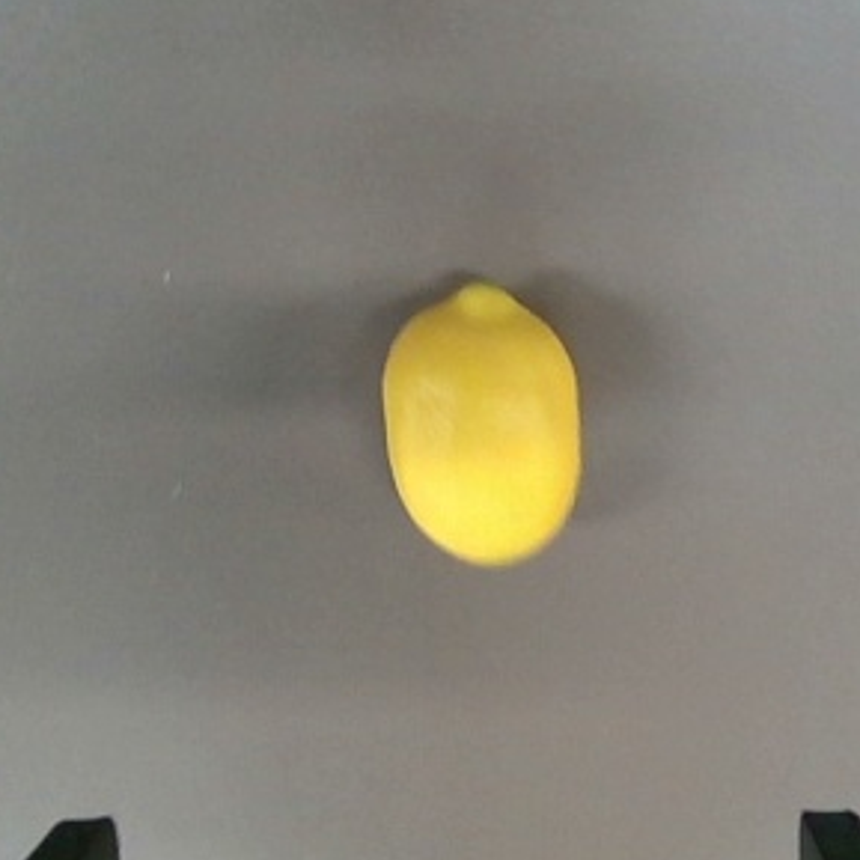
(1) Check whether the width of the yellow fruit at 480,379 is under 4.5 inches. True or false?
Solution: true
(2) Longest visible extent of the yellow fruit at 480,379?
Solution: 3.5 inches
